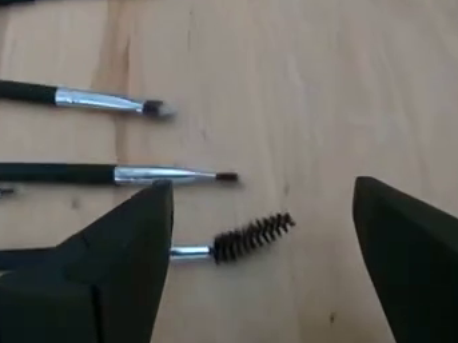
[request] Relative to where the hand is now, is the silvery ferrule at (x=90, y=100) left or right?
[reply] Should be left.
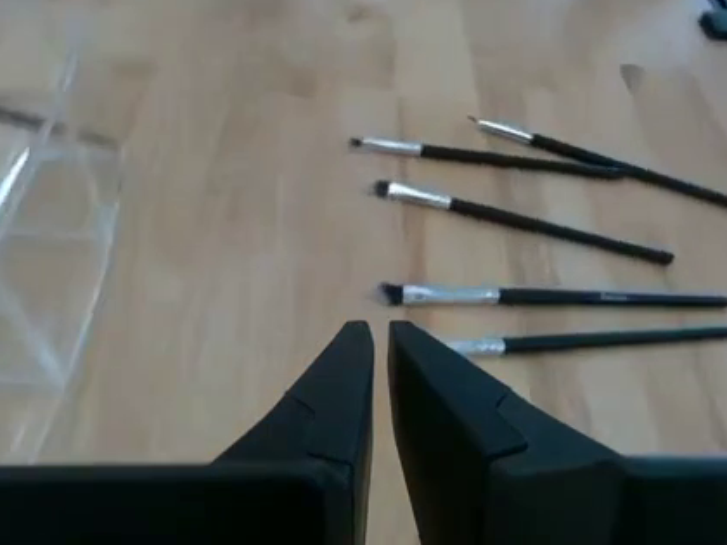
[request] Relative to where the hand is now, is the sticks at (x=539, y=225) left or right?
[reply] Should be right.
